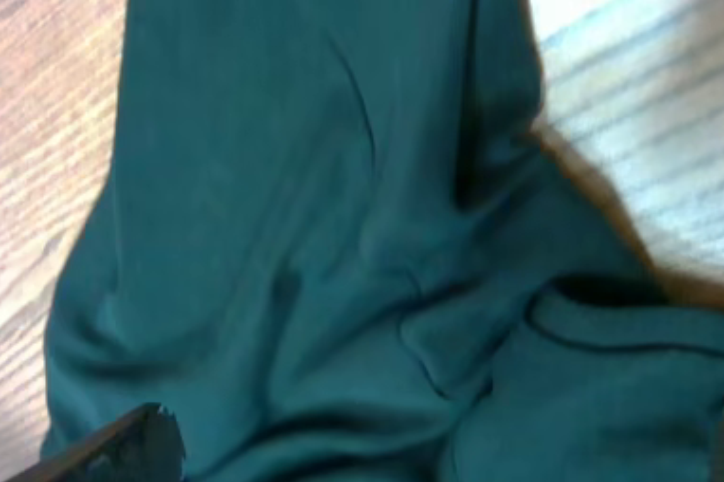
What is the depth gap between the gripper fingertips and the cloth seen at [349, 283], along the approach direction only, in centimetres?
About 13.2 cm, forward only.
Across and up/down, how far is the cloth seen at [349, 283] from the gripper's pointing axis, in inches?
Go 1.5 in left and 2.0 in down.
